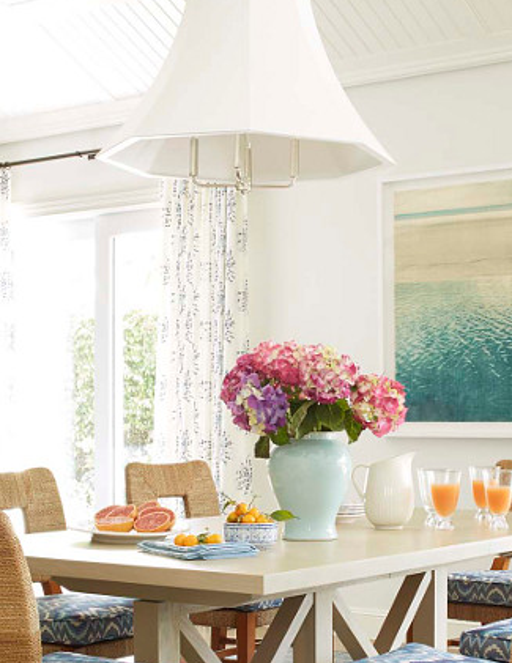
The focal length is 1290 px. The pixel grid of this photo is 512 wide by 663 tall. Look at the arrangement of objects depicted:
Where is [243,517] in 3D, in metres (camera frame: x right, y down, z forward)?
(-0.03, 0.43, 2.95)

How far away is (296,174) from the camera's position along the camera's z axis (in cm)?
348

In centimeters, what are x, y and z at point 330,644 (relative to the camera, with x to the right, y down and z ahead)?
(18, 77, 316)

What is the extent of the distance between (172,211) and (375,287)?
119cm

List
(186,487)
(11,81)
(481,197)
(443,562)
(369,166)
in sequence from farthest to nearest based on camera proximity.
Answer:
(11,81)
(481,197)
(186,487)
(369,166)
(443,562)

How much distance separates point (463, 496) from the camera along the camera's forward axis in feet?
17.2

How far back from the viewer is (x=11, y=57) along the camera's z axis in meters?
6.64

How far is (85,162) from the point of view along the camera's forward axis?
6.93 meters

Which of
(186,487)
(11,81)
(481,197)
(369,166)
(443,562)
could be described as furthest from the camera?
(11,81)

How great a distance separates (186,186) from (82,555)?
3.74m

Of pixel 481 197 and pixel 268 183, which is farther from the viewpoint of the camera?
pixel 481 197

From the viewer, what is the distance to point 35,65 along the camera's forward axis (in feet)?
21.7

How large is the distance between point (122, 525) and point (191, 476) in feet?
3.34

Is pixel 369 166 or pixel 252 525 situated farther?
pixel 369 166

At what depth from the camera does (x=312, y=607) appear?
3113 mm

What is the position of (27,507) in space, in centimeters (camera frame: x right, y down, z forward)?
(-62, 48, 357)

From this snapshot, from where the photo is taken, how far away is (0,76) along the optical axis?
6.83 m

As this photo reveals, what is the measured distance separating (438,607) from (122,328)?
373 cm

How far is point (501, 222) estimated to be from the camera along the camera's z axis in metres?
5.31

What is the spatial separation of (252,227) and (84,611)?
306 centimetres

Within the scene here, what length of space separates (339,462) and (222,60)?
99 cm

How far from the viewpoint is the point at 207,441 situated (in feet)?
20.2

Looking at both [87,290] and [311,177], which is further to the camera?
[87,290]
